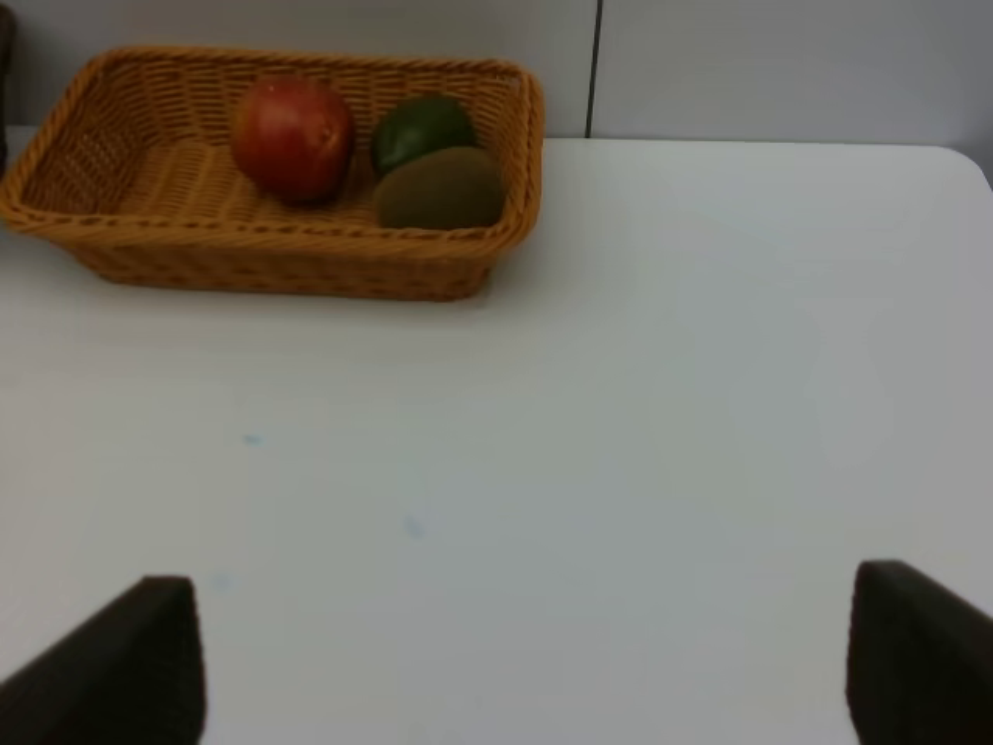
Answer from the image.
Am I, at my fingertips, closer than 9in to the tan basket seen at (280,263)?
no

